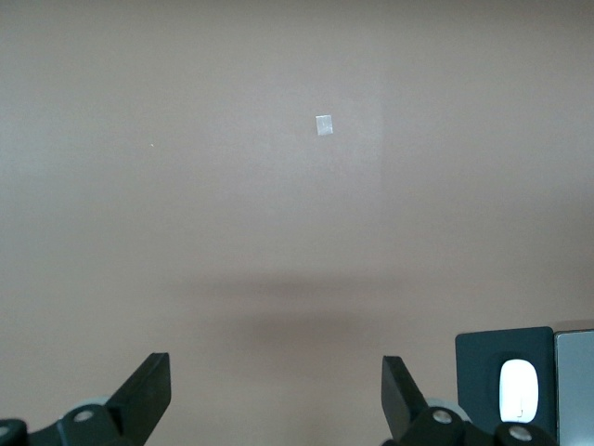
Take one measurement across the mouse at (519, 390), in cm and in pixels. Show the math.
Actual size ≈ 6.0 cm
Opposite edges: (499, 390), (537, 390)
Size in the image = 537 − 499 = 38 px
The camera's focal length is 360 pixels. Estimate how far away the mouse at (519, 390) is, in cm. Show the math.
Depth = focal length × actual size / size in the image = 360 × 6.0 / 38 = 56.8 cm
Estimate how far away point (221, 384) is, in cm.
60.9
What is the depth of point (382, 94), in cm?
55.9
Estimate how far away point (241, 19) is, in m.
0.552
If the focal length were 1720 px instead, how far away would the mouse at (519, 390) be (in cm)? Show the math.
Depth = focal length × actual size / size in the image = 1720 × 6.0 / 38 = 271.6 cm
